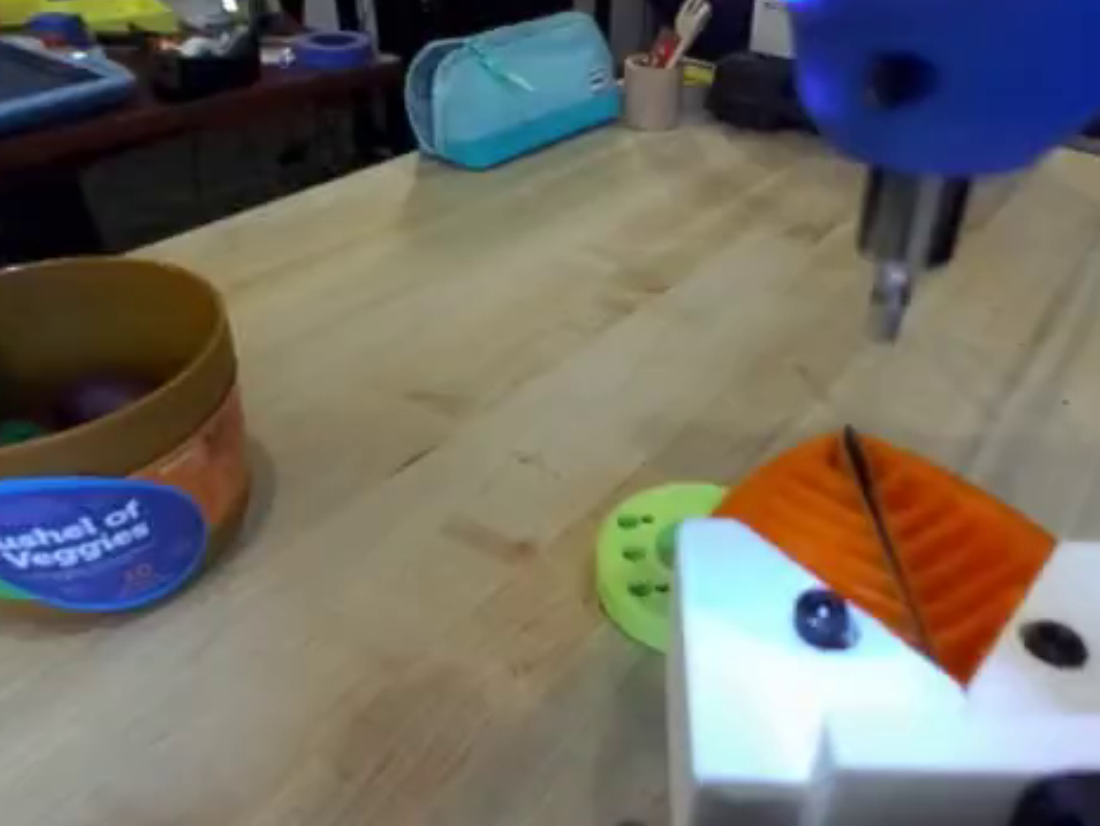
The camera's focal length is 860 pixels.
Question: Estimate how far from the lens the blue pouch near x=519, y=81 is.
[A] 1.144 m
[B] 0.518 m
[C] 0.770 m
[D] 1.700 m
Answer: C

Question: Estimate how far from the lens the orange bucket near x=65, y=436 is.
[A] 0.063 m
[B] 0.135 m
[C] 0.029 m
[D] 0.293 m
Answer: D

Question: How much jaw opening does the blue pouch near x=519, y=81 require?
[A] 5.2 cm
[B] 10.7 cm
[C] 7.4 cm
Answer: B

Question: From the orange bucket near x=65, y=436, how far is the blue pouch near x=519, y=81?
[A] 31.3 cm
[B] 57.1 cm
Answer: B

